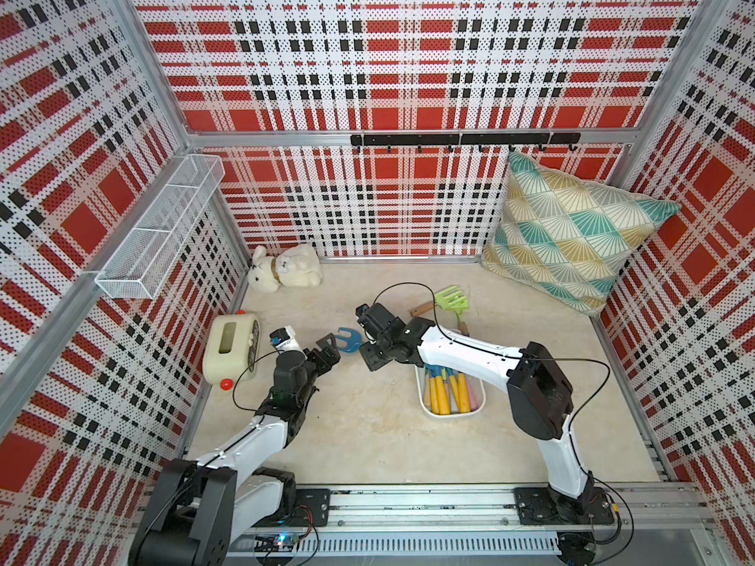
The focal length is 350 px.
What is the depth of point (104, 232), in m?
0.681
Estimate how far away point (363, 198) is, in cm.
110.4
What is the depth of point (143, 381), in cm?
77.4
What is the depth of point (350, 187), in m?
1.070
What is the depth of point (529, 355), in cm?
52.9
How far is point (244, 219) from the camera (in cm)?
115.7
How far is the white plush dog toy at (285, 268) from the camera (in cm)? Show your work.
Endpoints: (248, 269), (322, 266)
Real span ~ 23.3 cm
Span in pixels = sqrt((322 - 248)**2 + (269 - 266)**2) = 74 px
Depth = focal length * real span / span in pixels = 350 * 23.3 / 74 = 110.2 cm
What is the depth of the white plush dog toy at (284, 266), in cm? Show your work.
Endpoints: (284, 247), (285, 286)
Real span ~ 12.6 cm
Span in pixels = sqrt((285 - 284)**2 + (286 - 247)**2) = 39 px
Depth = focal length * real span / span in pixels = 350 * 12.6 / 39 = 113.1 cm
